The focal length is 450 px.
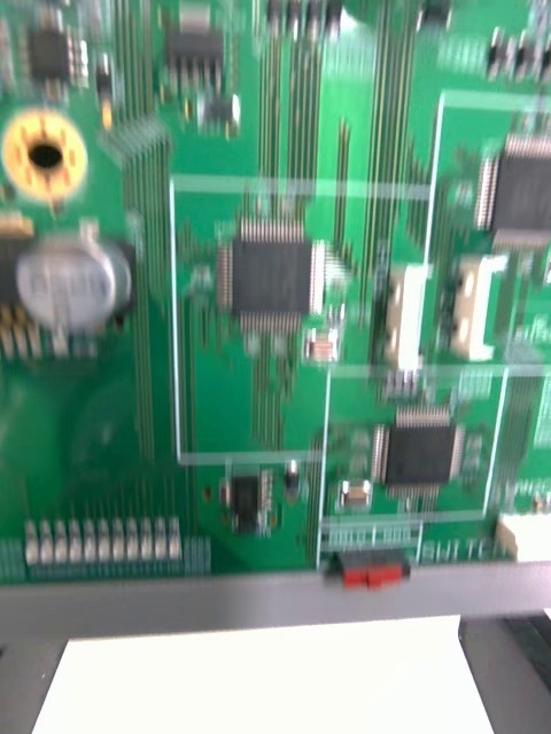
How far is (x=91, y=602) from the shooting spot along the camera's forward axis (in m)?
0.067

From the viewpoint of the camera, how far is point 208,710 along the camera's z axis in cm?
25.4

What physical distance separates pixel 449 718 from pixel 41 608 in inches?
11.51

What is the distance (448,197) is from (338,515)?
0.046 metres

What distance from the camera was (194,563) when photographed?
0.219 feet

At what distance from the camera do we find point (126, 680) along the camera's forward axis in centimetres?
24.5

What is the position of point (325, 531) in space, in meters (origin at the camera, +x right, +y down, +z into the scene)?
(0.008, 0.025, 0.068)

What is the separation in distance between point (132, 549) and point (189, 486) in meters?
0.013

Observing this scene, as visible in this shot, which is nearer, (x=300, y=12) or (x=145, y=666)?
(x=300, y=12)

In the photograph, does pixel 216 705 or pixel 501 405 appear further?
pixel 216 705

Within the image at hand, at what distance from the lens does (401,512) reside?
68 mm

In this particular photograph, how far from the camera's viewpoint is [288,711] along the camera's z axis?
26.0cm

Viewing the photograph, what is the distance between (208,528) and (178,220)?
0.140 ft

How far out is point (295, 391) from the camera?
61 millimetres

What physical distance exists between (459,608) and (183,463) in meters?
0.052

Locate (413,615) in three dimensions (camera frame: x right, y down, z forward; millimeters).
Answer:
(24, 41, 74)

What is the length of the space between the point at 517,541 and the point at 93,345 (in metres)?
0.067

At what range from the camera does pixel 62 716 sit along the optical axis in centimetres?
24.3

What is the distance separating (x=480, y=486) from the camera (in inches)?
2.69

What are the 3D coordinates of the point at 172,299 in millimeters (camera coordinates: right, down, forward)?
(-12, -9, 57)

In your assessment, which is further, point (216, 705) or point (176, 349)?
point (216, 705)
